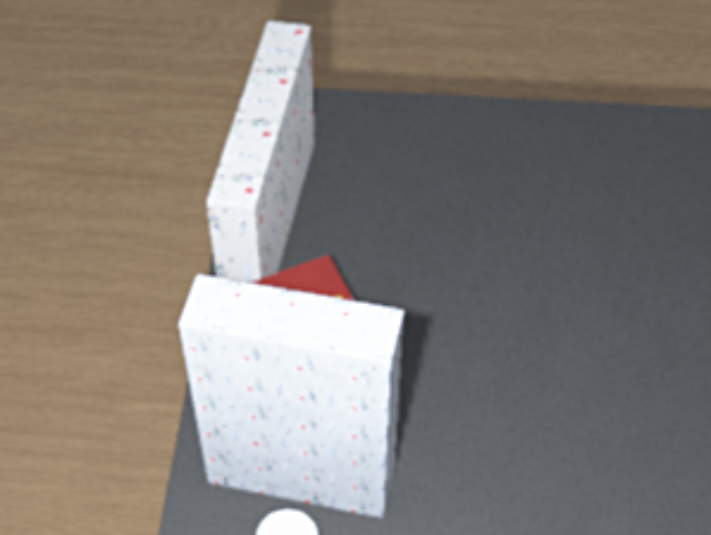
How far off is pixel 230,323 from whoever took this picture in m?
Answer: 1.19 m.
Which is the closer of the two, the box near 294,392 or pixel 141,483?
Answer: The box near 294,392.
between pixel 287,493 and pixel 44,230 which is further from camera
Answer: Pixel 44,230.
Could you work out the distance between pixel 44,230 and pixel 141,483 in m?
Answer: 0.59 m.
Report the depth value at pixel 225,263. (in m)
Answer: 1.49 m.
From the camera, how far is pixel 266,443 in m?
Answer: 1.32 m.
At what distance from the camera does pixel 294,385 appear in m?
Answer: 1.23 m.
